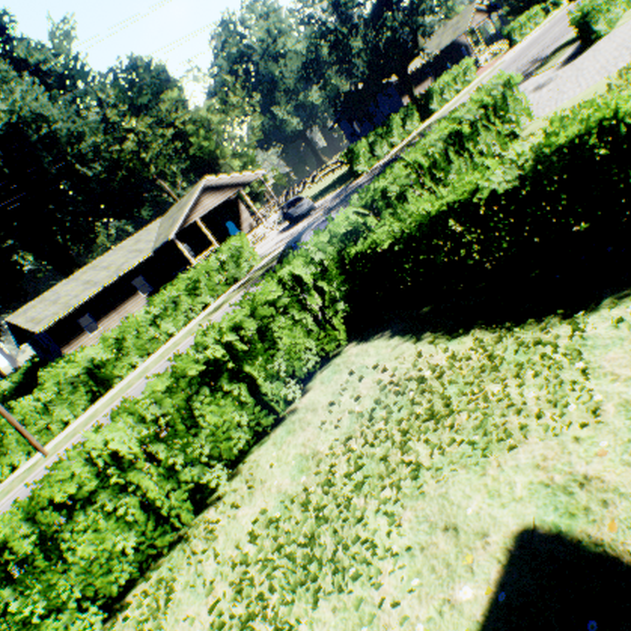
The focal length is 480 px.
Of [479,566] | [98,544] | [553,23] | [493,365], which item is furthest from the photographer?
[553,23]

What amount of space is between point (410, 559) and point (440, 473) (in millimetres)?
976

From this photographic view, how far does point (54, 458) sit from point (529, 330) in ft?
59.2

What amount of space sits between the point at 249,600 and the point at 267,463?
256 centimetres

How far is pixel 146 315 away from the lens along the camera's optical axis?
24.7 metres

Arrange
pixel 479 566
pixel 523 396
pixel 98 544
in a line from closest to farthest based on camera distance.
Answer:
pixel 479 566 < pixel 523 396 < pixel 98 544

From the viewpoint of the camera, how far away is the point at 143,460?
8.15 meters

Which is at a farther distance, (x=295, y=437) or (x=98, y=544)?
(x=295, y=437)

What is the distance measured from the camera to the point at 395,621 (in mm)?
4148

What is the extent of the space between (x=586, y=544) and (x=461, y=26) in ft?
213

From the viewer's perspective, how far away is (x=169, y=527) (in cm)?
760

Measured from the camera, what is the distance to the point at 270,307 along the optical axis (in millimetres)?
8690

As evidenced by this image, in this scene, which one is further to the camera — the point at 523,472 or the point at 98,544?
the point at 98,544

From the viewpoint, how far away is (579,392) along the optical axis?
478 cm

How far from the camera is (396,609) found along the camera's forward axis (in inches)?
167

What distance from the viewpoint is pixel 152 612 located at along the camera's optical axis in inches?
256

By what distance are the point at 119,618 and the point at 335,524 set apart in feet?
11.8

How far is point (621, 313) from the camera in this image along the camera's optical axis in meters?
5.27

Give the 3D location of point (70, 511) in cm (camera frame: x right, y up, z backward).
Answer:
(-330, -263, -681)

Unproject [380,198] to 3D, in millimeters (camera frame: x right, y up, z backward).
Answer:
(1540, 2770, -11109)

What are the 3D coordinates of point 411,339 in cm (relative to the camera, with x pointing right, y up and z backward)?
(169, -40, -833)

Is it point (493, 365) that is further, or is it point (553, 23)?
point (553, 23)

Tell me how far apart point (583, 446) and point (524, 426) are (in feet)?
2.40
